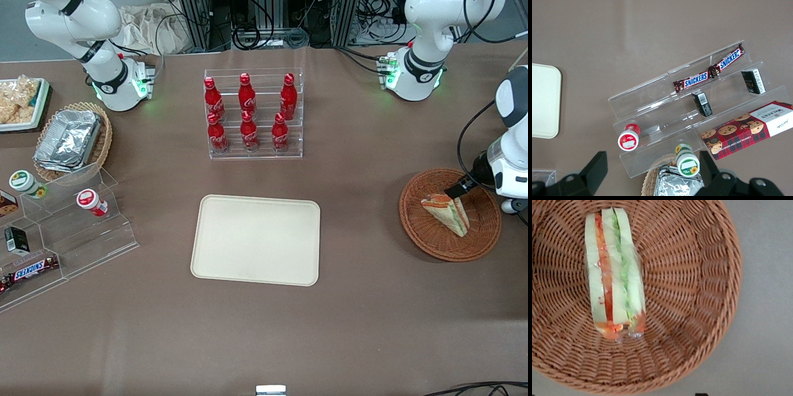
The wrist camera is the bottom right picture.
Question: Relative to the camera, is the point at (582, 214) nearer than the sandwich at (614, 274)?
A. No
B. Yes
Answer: A.

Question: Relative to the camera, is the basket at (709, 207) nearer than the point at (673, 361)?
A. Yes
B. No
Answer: A.

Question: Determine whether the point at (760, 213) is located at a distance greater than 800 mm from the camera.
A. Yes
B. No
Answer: B.

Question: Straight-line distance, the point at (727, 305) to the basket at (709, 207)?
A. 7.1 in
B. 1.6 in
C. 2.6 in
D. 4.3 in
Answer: D.

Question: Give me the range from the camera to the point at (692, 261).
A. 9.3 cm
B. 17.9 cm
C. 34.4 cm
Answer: C.

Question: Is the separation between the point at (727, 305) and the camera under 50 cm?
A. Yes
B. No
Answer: A.

